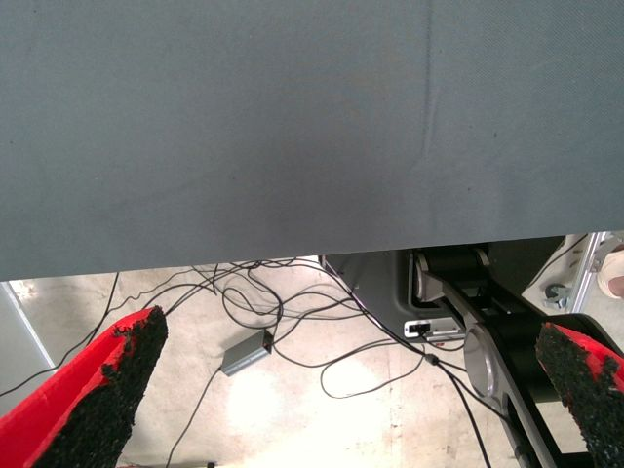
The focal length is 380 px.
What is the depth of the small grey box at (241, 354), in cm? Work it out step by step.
True size ≈ 21.7 cm
Opposite edges: (221, 366), (272, 338)
Size in the image = sqrt((272 - 221)^2 + (366 - 338)^2) = 58 px
Depth = focal length * true size / size in the image = 380 * 21.7 / 58 = 142.2 cm
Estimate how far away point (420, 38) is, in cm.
21.3
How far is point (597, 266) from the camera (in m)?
1.228
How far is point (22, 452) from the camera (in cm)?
6.1
